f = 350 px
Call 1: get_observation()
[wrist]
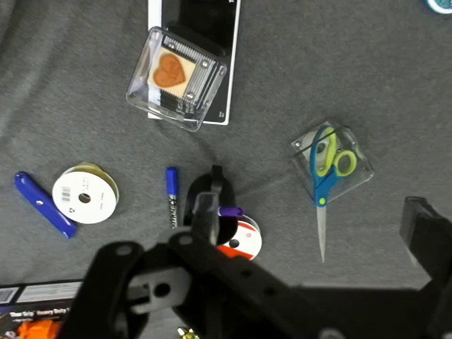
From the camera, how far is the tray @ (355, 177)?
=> 54.0 cm
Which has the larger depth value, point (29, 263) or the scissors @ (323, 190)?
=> point (29, 263)
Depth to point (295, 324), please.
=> 7.1 cm
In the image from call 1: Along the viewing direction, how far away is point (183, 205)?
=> 61.6 cm
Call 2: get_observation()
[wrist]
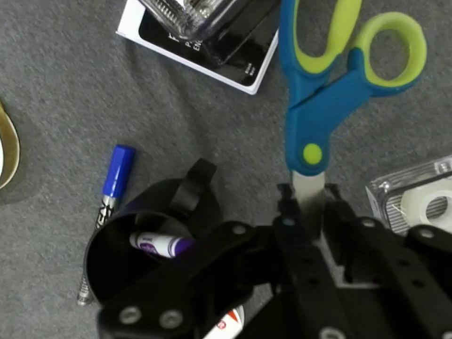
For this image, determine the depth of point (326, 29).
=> 27.3 cm
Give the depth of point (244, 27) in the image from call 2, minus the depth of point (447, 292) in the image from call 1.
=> 18.2 cm
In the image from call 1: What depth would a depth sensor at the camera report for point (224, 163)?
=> 58.5 cm
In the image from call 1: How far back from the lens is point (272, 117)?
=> 55.3 cm
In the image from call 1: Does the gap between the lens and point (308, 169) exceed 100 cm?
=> no
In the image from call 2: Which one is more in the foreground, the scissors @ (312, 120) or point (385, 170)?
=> the scissors @ (312, 120)
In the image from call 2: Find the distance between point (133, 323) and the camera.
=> 8.1 cm
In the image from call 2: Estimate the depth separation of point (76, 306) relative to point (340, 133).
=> 6.2 cm
